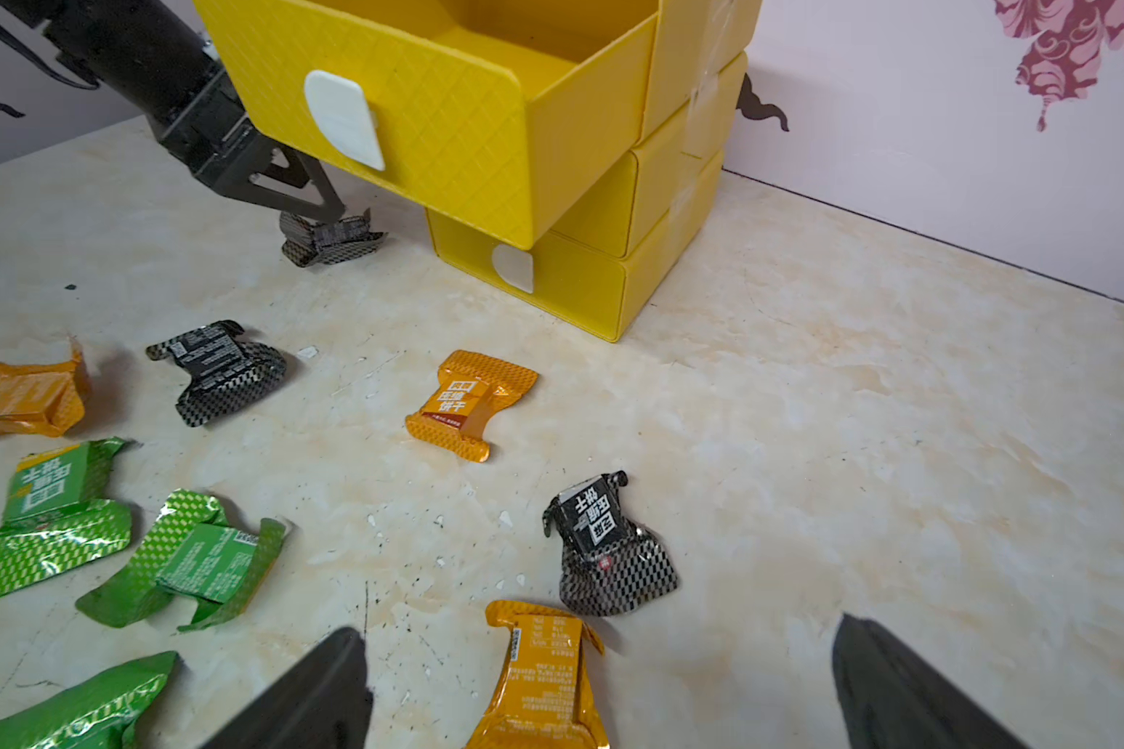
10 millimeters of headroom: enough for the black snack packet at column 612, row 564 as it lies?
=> No.
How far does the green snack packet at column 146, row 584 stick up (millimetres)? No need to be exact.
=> 20
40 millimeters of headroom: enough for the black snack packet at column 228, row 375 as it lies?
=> Yes.
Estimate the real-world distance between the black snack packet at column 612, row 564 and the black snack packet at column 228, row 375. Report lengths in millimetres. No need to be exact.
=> 284
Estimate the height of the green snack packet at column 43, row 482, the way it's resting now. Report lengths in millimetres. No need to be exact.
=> 21
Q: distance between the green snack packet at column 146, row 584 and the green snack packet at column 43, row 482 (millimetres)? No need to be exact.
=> 86
